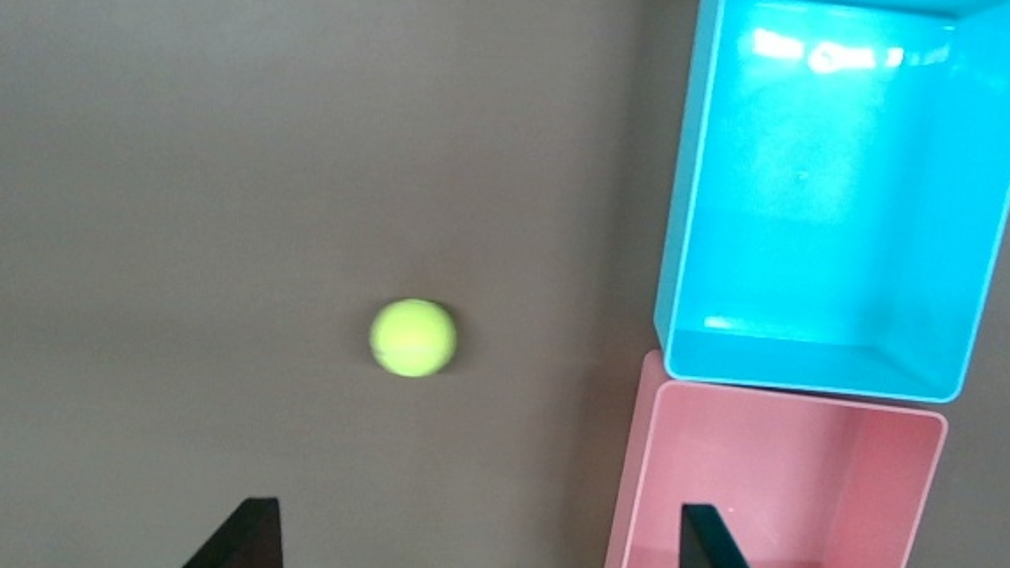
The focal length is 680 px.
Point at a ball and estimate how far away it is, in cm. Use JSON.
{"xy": [411, 329], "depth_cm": 58.4}
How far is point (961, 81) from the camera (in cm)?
56.1
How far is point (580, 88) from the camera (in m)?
0.577
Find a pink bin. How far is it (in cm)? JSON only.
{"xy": [817, 479], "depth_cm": 66.2}
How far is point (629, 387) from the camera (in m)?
0.640
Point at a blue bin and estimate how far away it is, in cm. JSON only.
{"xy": [865, 90], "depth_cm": 58.2}
